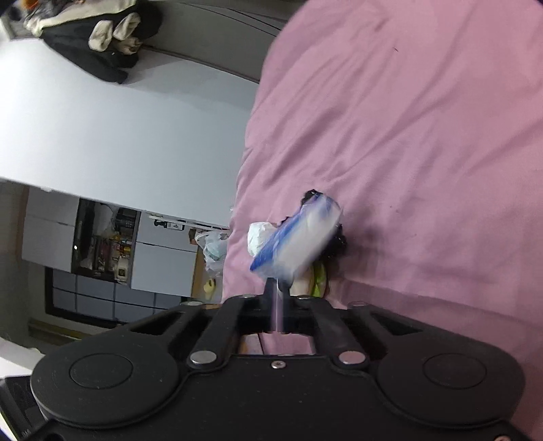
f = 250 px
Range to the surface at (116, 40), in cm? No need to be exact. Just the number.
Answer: 74
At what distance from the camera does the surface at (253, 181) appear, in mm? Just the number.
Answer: 374
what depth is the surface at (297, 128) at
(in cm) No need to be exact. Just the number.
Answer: 28
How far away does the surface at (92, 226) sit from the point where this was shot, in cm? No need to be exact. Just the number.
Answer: 231
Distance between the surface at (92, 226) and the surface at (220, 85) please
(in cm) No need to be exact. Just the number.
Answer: 220
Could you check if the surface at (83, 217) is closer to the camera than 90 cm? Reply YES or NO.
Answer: NO
